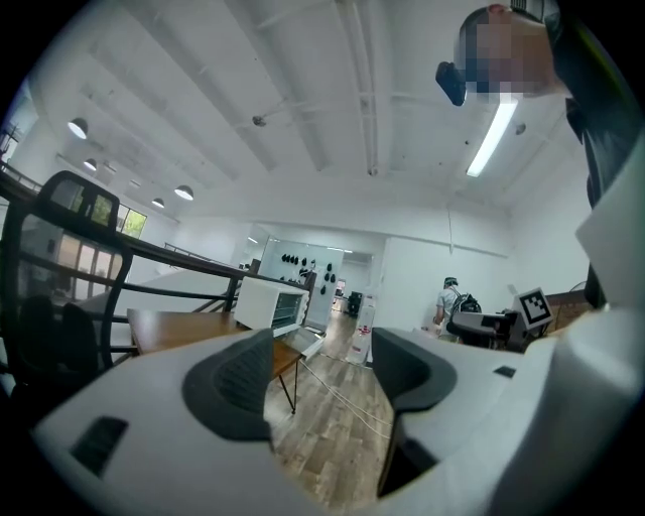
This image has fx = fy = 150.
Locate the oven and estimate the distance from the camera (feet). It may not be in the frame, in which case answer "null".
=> [270, 305], 2.3 ft
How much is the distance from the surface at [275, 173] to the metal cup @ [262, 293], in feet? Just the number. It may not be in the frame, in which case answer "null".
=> null
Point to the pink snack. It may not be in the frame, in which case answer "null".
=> null
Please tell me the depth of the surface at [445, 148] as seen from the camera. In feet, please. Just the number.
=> 5.6
